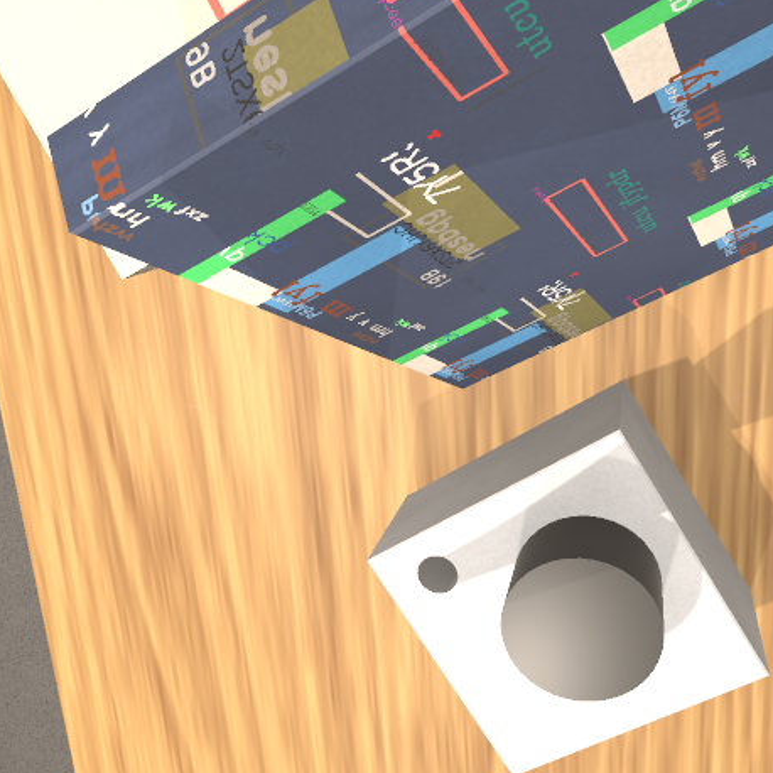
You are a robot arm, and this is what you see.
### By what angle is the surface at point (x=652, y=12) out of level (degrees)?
62 degrees

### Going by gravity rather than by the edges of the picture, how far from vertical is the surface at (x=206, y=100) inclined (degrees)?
62 degrees

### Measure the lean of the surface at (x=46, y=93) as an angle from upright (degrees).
90 degrees

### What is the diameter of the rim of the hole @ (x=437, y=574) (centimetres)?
1cm

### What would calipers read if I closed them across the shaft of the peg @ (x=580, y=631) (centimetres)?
3cm

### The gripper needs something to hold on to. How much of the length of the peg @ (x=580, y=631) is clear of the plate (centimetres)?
2cm

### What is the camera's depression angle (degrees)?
67 degrees

